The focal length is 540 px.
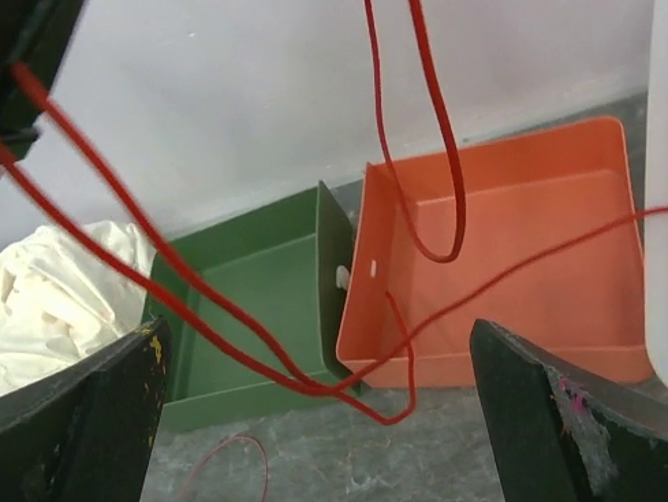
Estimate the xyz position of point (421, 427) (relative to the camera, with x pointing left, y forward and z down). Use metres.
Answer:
(-0.063, 0.383, 0.127)

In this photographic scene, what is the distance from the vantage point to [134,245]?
23.39 inches

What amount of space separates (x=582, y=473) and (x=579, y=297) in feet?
1.063

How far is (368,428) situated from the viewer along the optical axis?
1.316 ft

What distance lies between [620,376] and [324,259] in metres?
0.225

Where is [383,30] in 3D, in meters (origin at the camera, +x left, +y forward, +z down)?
(-0.041, 0.452, -0.185)

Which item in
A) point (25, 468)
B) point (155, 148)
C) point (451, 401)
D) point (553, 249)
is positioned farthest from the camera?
point (155, 148)

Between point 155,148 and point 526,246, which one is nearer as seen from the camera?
point 526,246

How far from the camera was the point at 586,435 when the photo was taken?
0.281 feet

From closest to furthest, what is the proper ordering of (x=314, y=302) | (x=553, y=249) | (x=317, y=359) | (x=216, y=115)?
(x=553, y=249) → (x=317, y=359) → (x=314, y=302) → (x=216, y=115)

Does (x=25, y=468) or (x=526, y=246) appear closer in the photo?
(x=25, y=468)

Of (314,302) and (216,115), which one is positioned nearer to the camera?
(314,302)

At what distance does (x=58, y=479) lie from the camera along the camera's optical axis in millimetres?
86

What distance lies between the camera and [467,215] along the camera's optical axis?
46.4 centimetres

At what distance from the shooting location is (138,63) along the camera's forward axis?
1.599ft

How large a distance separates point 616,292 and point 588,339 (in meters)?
0.041

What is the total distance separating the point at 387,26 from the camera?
44.8 centimetres

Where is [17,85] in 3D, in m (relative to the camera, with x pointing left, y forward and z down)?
(0.068, 0.113, -0.035)

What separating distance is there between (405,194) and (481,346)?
355 mm

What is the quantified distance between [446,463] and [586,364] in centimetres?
11.6

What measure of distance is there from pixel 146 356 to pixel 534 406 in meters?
0.089

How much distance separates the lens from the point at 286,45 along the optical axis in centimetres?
46.7

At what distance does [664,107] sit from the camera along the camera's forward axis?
0.316 meters
